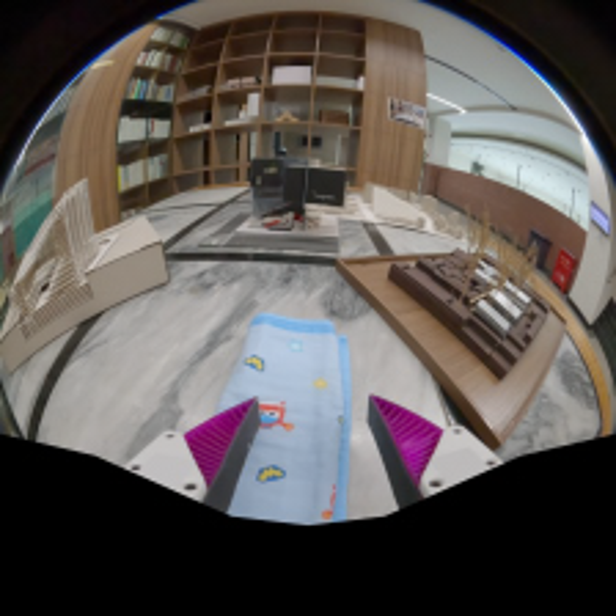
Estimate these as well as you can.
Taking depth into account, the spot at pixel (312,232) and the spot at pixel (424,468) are 0.641m apart.
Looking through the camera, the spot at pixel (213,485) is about 0.065m away.
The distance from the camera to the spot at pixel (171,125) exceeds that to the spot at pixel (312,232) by 1.178m.
